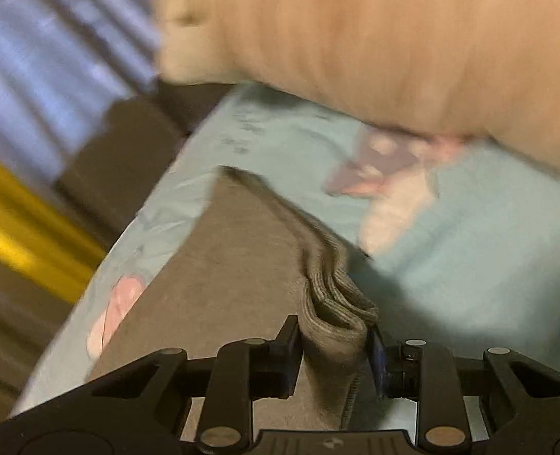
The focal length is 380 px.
Input: Do you have the long beige plush pillow in sight?
Output: Yes.
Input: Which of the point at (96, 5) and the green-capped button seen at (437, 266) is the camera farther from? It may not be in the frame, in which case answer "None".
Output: None
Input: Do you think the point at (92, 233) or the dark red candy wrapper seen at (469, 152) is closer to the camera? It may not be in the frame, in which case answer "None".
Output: None
